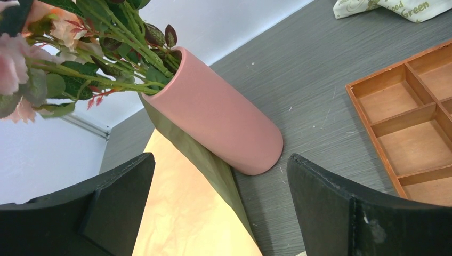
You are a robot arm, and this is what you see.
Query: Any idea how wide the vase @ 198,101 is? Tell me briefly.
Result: 10 cm wide.
